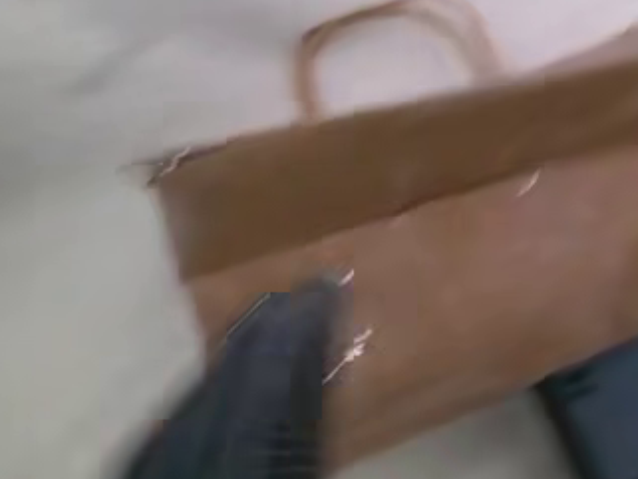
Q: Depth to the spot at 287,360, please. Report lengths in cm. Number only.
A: 7.9
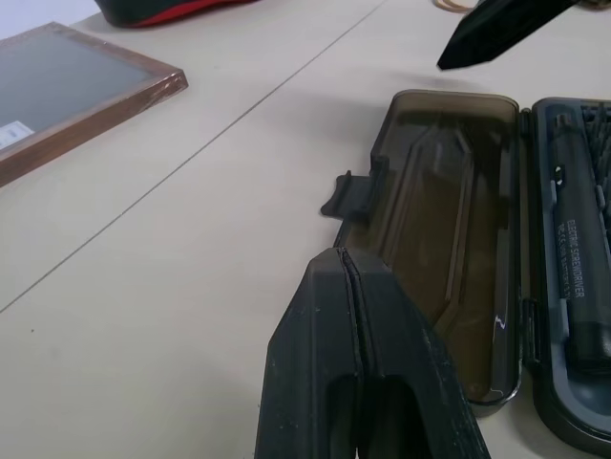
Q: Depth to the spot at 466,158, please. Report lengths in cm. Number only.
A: 22.0
